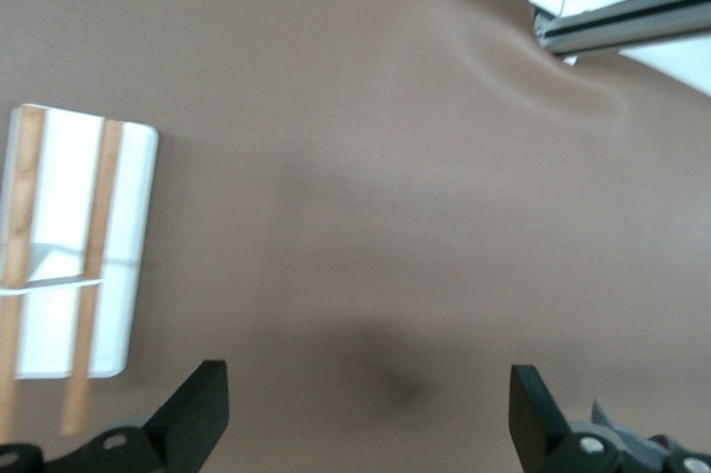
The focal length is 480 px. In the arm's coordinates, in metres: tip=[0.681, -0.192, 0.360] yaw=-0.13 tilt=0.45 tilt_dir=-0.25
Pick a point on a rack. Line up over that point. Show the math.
Rack: pixel (136, 230)
Going straight down, the gripper lands at: (236, 228)
Gap right in the picture ≈ -0.091 m
Gap up in the picture ≈ 0.007 m
Picture right, in the arm's axes = (cos(yaw), sin(yaw)) = (cos(-0.13), sin(-0.13)) = (0.992, -0.130)
Picture up, in the arm's axes = (-sin(yaw), cos(yaw)) = (0.130, 0.992)
Move = gap right × picture right + gap up × picture up = -0.091 × (0.992, -0.130) + 0.007 × (0.130, 0.992) = (-0.089, 0.019) m
Target = tip + move = (0.681, -0.192) + (-0.089, 0.019) = (0.592, -0.173) m
Length of the move = √((-0.089)² + 0.019²) = 0.091 m
Lined up before the move (within 0.02 m)? 0.091 ≥ 0.02, so no
